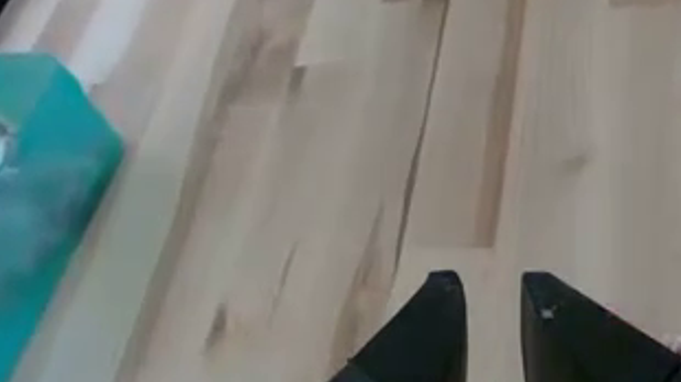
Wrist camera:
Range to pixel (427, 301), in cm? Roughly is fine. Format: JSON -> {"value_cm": 9}
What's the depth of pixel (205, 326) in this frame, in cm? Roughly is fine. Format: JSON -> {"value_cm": 35}
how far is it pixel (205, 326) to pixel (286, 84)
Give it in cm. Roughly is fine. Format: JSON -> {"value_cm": 14}
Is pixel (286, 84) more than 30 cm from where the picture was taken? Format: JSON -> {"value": true}
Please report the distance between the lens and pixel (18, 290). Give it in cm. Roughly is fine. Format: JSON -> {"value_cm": 38}
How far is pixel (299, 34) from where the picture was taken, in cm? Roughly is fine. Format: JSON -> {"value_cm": 43}
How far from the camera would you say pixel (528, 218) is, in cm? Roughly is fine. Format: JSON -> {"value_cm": 31}
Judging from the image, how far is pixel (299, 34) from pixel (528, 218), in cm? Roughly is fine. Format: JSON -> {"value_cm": 19}
